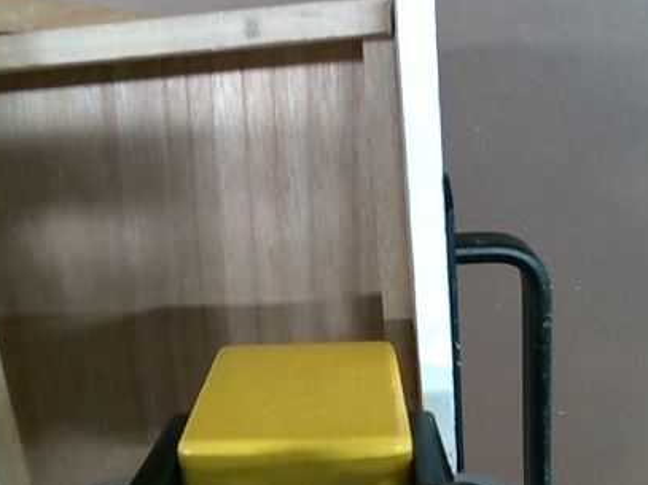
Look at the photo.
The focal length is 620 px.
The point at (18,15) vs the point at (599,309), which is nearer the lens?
point at (18,15)

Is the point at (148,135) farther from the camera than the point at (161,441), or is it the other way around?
point at (148,135)

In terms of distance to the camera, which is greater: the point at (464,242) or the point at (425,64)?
point at (464,242)

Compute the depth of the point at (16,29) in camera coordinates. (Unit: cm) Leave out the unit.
15.5

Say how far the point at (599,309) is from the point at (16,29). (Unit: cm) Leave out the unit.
31.6

